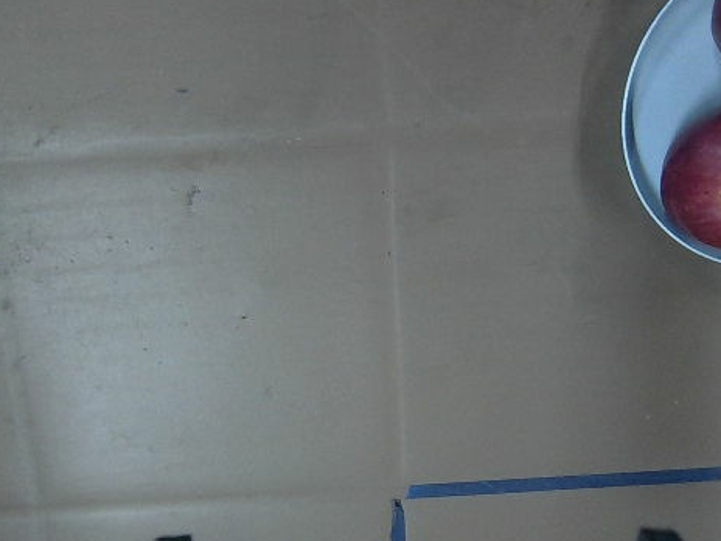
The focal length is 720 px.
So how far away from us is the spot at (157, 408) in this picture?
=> Around 46.4 centimeters.
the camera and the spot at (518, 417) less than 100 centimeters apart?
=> Yes.
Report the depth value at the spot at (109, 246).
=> Around 44.2 centimeters.
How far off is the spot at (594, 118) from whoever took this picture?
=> Around 43.2 centimeters.
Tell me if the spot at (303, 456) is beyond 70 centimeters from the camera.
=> No.
